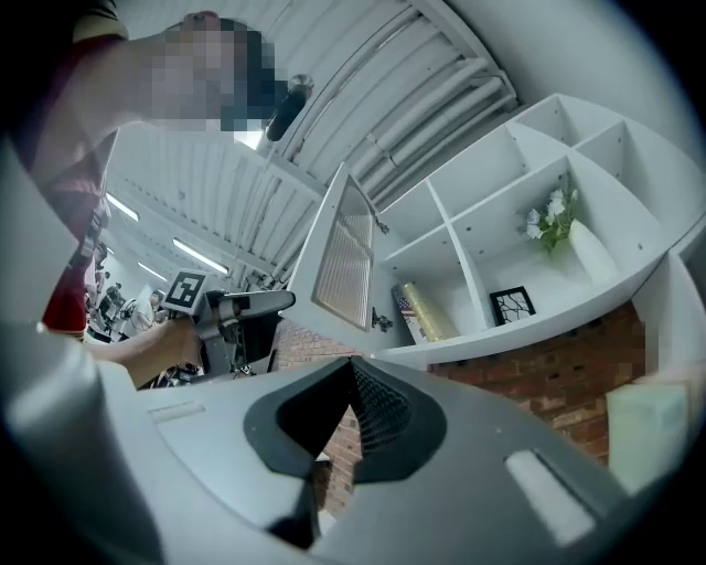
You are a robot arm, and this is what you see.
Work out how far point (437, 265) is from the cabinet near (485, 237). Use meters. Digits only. 0.19
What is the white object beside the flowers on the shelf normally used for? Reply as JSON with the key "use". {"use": "holding flowers"}
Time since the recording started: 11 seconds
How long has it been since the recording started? It has been 11 seconds since the recording started.
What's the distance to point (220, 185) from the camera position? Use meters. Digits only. 1.63
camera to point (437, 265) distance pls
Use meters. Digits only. 0.56
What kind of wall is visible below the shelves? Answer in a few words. A red brick wall
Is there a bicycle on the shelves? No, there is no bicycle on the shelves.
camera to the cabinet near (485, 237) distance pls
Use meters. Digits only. 0.43
